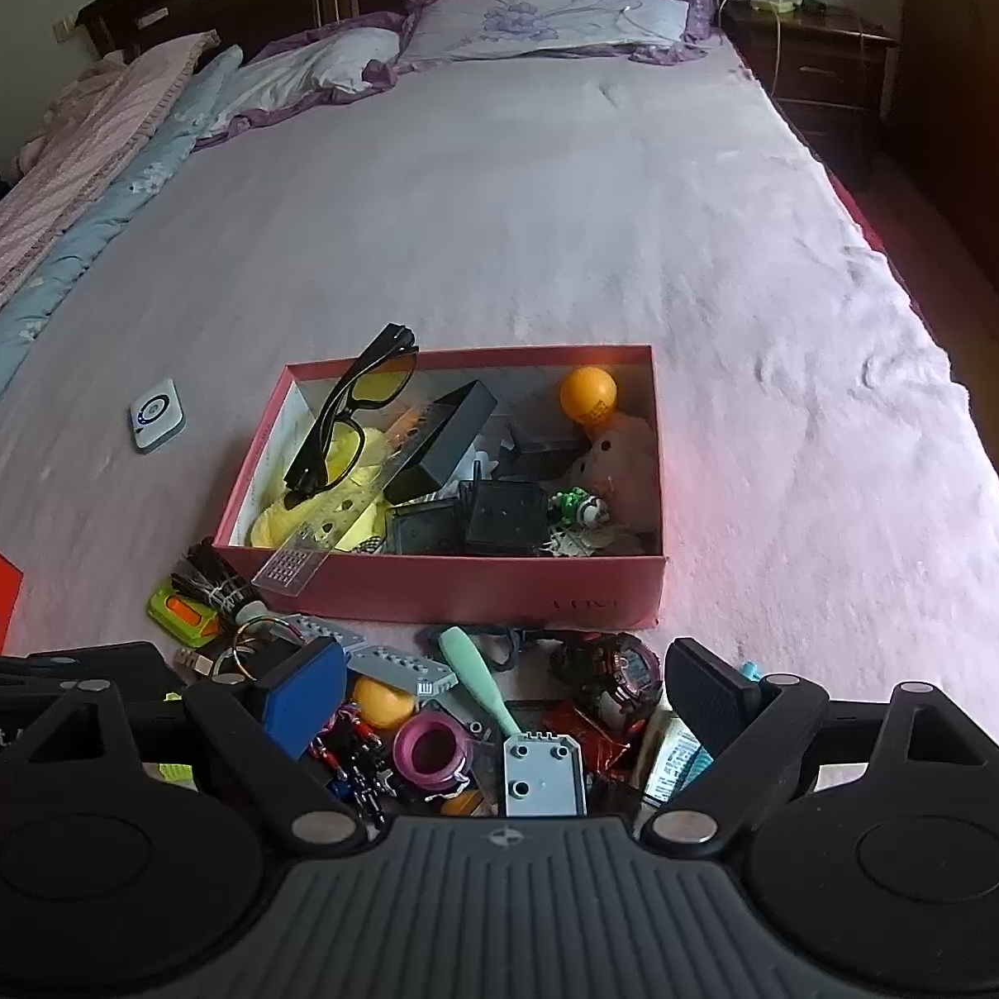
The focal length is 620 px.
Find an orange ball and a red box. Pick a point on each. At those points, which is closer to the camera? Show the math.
Orange ball: at (589, 392), depth: about 40.6 cm
Red box: at (603, 590), depth: about 34.3 cm
Compare the depths: 34.3 < 40.6
Closer to the camera: red box
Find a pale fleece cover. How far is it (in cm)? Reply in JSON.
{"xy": [506, 202], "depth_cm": 72.0}
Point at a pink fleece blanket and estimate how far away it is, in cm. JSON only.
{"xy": [79, 165], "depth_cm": 94.4}
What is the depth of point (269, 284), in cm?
70.5
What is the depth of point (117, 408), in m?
0.622
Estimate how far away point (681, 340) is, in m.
0.534
